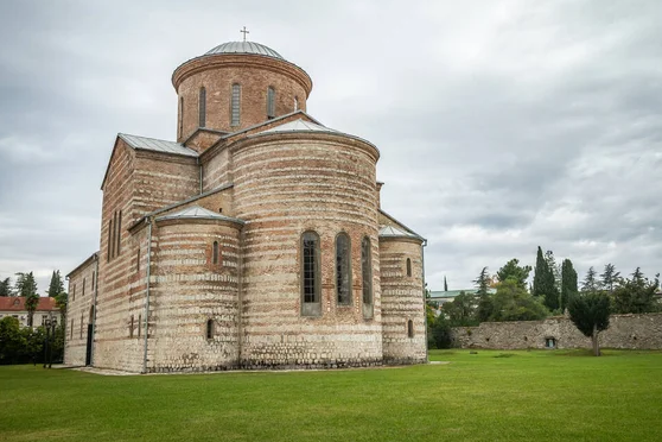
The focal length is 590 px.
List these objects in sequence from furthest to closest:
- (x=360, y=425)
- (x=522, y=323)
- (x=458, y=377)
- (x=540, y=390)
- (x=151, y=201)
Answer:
1. (x=522, y=323)
2. (x=151, y=201)
3. (x=458, y=377)
4. (x=540, y=390)
5. (x=360, y=425)

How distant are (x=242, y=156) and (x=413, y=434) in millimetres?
16140

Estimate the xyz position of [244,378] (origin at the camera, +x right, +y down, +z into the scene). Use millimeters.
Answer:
(-2345, 4281, 16147)

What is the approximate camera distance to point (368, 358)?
68.0 ft

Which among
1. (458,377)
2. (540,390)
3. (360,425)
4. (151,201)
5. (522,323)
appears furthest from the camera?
(522,323)

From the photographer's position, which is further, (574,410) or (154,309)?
(154,309)

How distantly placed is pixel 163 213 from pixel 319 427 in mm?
14804

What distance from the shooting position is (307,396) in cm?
1159

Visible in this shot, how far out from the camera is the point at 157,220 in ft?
67.7

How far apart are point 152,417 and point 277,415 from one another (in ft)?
6.42

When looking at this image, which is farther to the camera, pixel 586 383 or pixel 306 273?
pixel 306 273

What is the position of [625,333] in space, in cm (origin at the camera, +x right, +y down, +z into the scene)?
(1720, 654, 3453)

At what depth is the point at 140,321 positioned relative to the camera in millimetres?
20855

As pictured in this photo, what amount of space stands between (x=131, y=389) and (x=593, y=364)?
15.8 m

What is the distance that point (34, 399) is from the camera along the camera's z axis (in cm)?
1242

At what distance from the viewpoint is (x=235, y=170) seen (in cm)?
2244

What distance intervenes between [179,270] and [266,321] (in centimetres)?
341

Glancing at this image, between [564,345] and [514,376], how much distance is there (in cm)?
2538

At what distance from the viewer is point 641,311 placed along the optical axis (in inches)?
1654

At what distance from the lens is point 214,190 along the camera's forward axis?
22082 millimetres

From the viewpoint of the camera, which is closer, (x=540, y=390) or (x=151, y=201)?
(x=540, y=390)

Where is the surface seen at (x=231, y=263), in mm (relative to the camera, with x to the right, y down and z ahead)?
(-3486, 1479, 20825)

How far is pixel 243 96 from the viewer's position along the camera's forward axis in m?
26.9
